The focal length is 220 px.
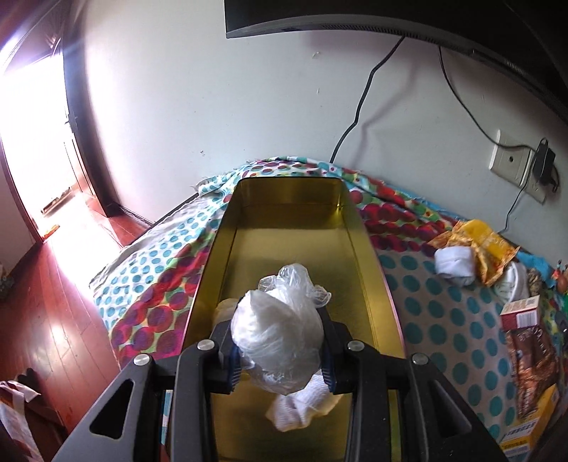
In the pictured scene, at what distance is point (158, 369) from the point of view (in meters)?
0.064

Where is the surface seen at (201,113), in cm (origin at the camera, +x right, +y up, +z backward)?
(-23.1, 38.0, -52.2)

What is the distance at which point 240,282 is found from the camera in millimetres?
237

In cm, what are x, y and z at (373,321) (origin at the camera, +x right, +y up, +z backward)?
(9.0, -7.5, -18.9)

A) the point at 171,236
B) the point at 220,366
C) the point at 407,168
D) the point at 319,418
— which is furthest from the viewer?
the point at 171,236

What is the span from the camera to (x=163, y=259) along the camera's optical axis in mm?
477

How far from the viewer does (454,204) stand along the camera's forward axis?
1.102 feet

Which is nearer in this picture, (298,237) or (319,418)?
(319,418)

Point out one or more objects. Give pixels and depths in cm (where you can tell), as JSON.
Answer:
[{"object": "held bag", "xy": [280, 334], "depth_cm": 8.1}, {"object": "gold tray", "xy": [376, 256]}, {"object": "tin box", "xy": [295, 213], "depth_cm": 32.9}, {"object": "dotted cloth", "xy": [437, 320], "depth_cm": 18.6}]

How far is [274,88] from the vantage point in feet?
1.270

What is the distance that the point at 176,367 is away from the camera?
6.6 cm

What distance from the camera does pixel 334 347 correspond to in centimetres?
7.6

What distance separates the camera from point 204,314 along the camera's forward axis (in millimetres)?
172

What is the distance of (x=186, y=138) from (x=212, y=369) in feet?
2.404

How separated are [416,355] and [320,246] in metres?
0.218

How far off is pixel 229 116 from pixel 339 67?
31.0cm

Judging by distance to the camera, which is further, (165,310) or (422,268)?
(422,268)

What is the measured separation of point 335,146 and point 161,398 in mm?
470
